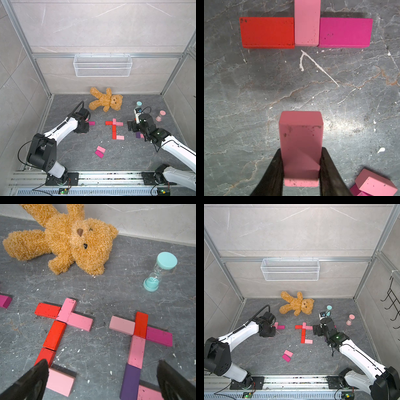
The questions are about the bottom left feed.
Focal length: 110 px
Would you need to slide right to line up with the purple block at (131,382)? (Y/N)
Y
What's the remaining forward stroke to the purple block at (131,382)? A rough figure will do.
That'd be 7 centimetres.
